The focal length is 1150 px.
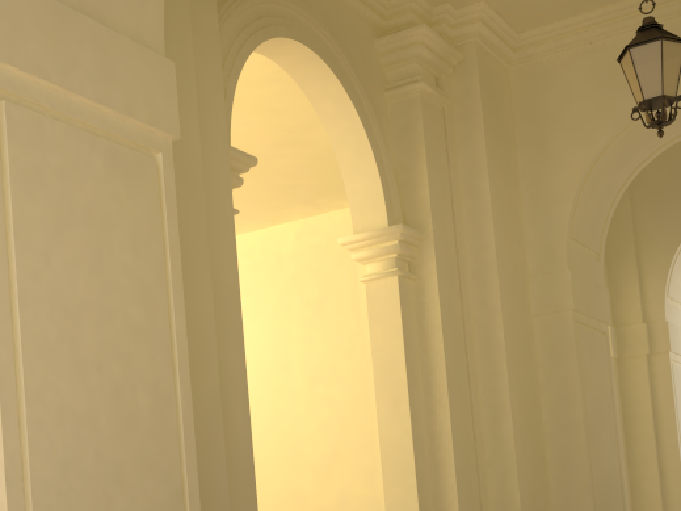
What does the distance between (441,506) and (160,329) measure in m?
5.71

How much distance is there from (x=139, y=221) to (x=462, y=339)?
622cm

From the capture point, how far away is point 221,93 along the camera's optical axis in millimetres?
8376

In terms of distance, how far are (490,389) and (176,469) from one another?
6392 millimetres

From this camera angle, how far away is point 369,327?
36.7 feet

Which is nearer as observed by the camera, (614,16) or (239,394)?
(239,394)

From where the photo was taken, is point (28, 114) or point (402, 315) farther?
point (402, 315)

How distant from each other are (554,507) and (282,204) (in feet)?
26.4

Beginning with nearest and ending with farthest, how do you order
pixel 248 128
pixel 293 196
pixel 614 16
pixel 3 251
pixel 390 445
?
pixel 3 251 → pixel 390 445 → pixel 614 16 → pixel 248 128 → pixel 293 196

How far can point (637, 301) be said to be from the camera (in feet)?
54.4

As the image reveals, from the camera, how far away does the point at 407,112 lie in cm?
1179

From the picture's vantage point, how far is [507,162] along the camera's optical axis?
41.7ft

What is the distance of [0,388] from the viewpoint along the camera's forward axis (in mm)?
4779

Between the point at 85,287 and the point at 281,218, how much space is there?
14049 mm

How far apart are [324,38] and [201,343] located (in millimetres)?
4489

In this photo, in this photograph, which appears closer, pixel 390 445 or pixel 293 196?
pixel 390 445

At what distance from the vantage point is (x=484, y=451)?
37.9 feet

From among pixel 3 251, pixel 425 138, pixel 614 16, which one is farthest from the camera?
pixel 614 16

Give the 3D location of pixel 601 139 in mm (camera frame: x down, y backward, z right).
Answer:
(-1171, -12655, 2734)

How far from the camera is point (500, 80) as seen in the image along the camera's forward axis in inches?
511

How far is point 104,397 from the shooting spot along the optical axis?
536 cm

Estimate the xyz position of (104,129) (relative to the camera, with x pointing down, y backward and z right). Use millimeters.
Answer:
(-611, -5814, -1167)

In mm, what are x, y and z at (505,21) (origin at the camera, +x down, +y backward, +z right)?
(-2388, -12775, 1715)
